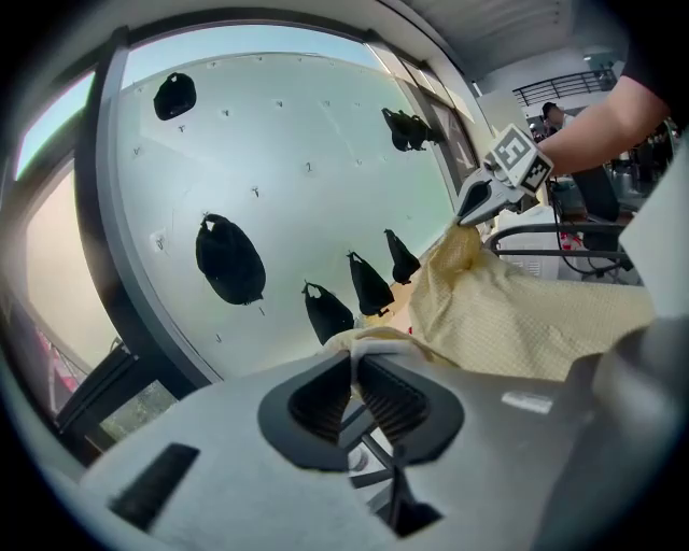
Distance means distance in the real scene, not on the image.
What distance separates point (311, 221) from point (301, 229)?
0.043 metres

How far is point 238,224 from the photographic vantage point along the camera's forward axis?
14.89 inches

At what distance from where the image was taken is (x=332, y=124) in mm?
499

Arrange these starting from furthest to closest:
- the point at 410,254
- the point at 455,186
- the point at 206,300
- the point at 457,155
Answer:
1. the point at 457,155
2. the point at 455,186
3. the point at 410,254
4. the point at 206,300

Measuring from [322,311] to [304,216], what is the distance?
29.8 centimetres

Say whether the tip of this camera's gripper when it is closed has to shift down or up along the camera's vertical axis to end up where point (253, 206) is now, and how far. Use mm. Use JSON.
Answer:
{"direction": "up", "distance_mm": 240}

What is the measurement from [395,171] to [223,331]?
36.08 inches

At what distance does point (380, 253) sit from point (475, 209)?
0.418 meters

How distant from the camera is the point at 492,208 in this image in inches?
8.35

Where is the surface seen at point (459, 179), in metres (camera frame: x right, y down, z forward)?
(0.781, -0.662, 0.917)

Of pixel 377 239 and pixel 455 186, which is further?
pixel 455 186

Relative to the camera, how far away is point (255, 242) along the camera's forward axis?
1.333 ft

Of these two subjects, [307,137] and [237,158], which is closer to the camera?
[237,158]

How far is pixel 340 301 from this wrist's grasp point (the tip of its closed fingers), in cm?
44.4

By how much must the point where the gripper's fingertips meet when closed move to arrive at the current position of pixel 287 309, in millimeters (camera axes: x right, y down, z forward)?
(-187, 56, 351)

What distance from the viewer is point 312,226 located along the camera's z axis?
49.1cm

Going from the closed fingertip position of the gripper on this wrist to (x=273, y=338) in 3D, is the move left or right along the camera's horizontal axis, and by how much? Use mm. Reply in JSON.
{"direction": "left", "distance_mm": 229}

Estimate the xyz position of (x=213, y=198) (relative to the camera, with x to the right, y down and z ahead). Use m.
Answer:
(-0.357, -0.198, 0.336)

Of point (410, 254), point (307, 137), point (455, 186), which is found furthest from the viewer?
point (455, 186)

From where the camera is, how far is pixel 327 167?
505mm

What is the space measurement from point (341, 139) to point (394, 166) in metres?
0.291

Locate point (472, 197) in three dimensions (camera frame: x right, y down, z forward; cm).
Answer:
(23.9, -14.6, 25.2)

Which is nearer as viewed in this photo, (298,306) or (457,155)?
(298,306)

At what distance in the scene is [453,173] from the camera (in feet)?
3.005

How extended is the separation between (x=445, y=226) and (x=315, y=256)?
90.7cm

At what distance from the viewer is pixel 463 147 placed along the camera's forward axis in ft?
3.950

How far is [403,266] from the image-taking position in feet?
2.167
